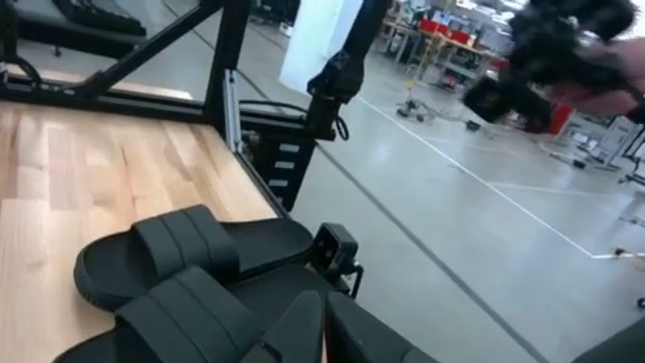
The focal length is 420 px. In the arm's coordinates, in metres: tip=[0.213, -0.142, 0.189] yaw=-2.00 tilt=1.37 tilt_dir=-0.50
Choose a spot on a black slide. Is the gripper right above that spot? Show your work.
Black slide: pixel (180, 239)
Going straight down, the gripper lands: below the picture
Gap right in the picture ≈ -0.059 m
Gap up in the picture ≈ 0.209 m
Picture right, in the arm's axes = (cos(yaw), sin(yaw)) = (cos(-2.00), sin(-2.00)) = (-0.416, -0.909)
Picture up, in the arm's axes = (-sin(yaw), cos(yaw)) = (0.909, -0.416)
Move = gap right · picture right + gap up · picture up = -0.059 · (-0.416, -0.909) + 0.209 · (0.909, -0.416) = (0.215, -0.033) m
Goal = tip + move = (0.213, -0.142) + (0.215, -0.033) = (0.428, -0.175) m
Length of the move = √(0.215² + (-0.033)²) = 0.218 m
Lined up (within 0.02 m)? 0.218 ≥ 0.02, so no
